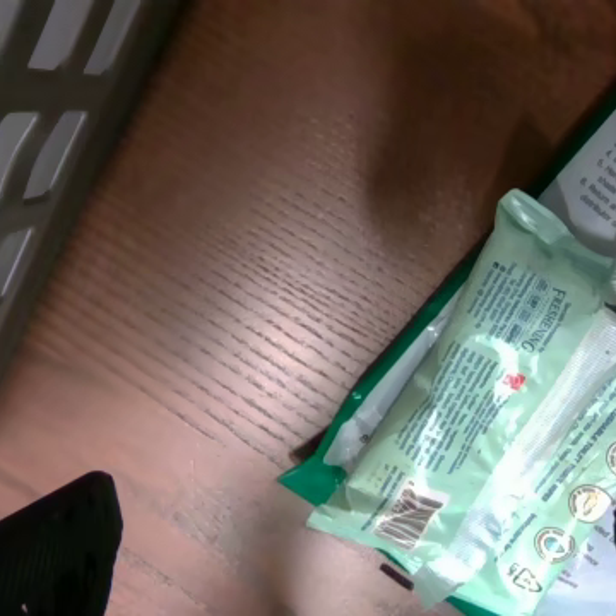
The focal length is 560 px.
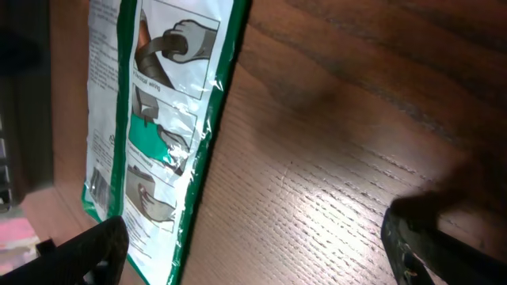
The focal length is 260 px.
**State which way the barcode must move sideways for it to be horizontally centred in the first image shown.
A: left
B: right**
A

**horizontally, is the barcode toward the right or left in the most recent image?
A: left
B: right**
A

